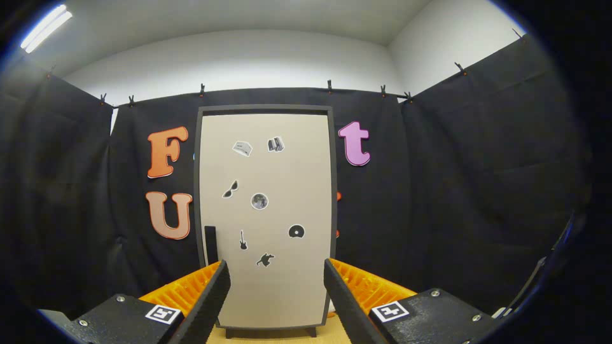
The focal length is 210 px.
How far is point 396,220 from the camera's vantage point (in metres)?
1.122

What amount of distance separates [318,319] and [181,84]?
6.538 ft

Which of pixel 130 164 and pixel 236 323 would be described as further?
pixel 130 164

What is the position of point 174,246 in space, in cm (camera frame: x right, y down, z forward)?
(-72.8, 48.9, 93.8)

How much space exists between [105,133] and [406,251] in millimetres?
2161

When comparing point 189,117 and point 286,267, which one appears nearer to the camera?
point 286,267

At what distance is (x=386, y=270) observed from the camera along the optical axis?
1.075 m

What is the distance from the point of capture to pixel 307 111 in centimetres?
53.6

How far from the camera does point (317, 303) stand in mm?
491

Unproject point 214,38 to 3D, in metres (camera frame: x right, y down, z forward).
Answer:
(-0.842, -1.563, 1.527)

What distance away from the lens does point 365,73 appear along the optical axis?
1736mm

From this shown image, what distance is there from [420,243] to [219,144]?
116.9 cm

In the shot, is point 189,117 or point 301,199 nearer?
point 301,199

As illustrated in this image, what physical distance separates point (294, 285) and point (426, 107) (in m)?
1.186

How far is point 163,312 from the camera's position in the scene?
54 millimetres

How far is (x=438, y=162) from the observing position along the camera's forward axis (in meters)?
0.952

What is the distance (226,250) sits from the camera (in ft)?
1.507
